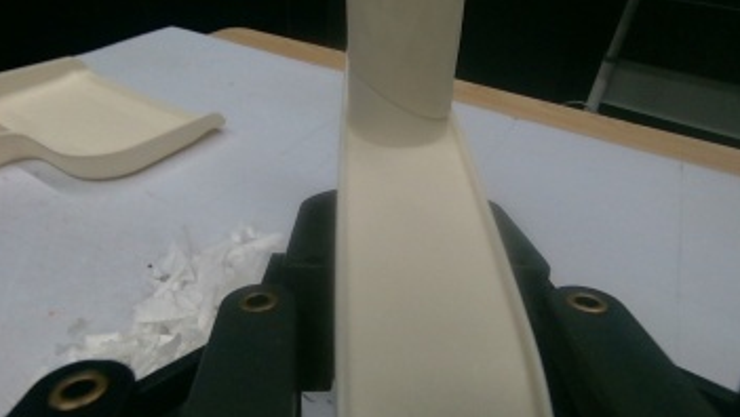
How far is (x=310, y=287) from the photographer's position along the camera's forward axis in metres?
0.081

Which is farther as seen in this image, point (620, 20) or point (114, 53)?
point (620, 20)

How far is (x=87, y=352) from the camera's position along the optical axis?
0.584 feet

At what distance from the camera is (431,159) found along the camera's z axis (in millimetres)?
98

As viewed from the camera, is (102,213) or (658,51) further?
(658,51)

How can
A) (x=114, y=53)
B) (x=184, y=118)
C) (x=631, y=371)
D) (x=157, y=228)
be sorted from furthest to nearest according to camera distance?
1. (x=114, y=53)
2. (x=184, y=118)
3. (x=157, y=228)
4. (x=631, y=371)

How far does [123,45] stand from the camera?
45.5cm

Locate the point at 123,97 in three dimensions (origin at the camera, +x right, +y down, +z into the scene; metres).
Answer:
(-0.196, -0.088, 0.359)

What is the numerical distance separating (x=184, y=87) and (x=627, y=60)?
4.804 feet

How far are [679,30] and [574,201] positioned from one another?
1384 mm

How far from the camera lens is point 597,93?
1508mm

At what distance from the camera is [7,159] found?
0.908ft

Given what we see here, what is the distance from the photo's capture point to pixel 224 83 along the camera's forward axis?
1.306ft

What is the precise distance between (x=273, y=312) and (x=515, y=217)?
0.221 m

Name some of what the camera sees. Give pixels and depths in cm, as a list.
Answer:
- scraps (188, 289): 20.7 cm
- brush (420, 312): 7.3 cm

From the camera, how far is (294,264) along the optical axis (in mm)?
83

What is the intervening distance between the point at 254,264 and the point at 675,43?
1.556 metres

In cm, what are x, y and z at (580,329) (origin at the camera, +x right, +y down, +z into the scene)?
(3.0, 1.7, 6.6)
